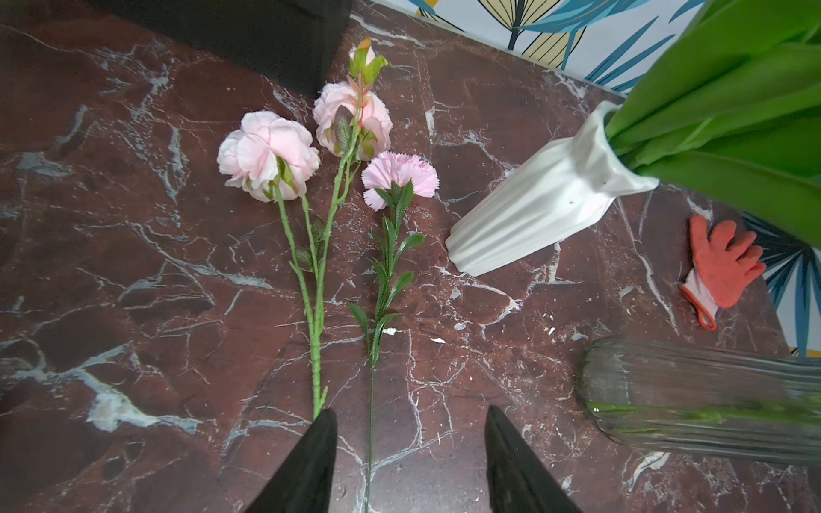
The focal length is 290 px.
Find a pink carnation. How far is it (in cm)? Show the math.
Position in the image: (400, 178)
Opposite edges: (363, 184), (433, 167)
Apparent size = √((433 - 363)² + (184 - 167)²) = 72 px
Real size ≈ 7.1 cm
Depth = focal length × real size / apparent size = 290 × 7.1 / 72 = 28.6 cm
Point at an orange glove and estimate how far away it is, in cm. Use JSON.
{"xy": [719, 266], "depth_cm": 46.3}
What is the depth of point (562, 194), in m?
0.179
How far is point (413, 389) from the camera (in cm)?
26.5
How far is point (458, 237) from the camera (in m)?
0.288
